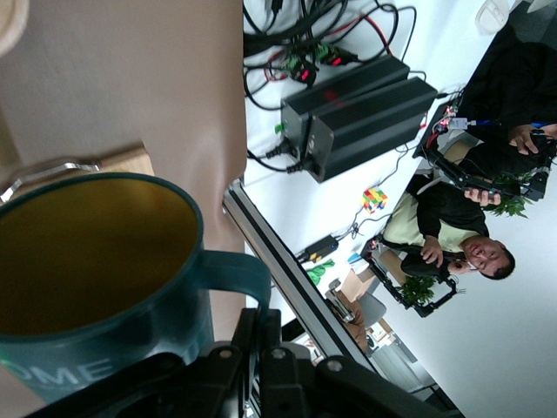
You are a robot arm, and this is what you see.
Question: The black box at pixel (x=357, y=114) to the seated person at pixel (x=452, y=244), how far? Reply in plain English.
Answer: The Euclidean distance from the black box at pixel (x=357, y=114) to the seated person at pixel (x=452, y=244) measures 64.4 in.

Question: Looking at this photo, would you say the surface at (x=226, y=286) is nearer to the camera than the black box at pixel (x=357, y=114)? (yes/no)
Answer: Yes.

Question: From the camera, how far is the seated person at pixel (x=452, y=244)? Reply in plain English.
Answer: Seen from the camera, the seated person at pixel (x=452, y=244) lies at a depth of 74.7 in.

